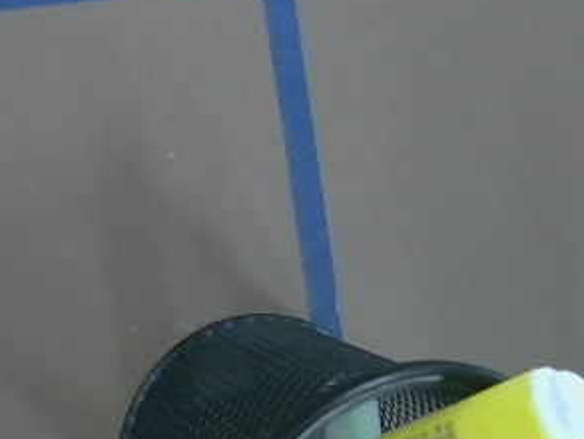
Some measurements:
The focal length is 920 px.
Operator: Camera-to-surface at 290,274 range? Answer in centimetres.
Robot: Looks like 27.9 centimeters.
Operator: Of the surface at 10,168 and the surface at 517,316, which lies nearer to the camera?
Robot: The surface at 10,168, it seems.
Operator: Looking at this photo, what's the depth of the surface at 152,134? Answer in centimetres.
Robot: Approximately 26.0 centimeters.
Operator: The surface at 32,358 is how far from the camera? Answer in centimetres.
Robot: 25.0 centimeters from the camera.
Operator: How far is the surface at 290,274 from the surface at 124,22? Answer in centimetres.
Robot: Straight line: 8.8 centimeters.
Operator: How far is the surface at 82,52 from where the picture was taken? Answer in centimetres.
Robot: Looks like 25.2 centimeters.
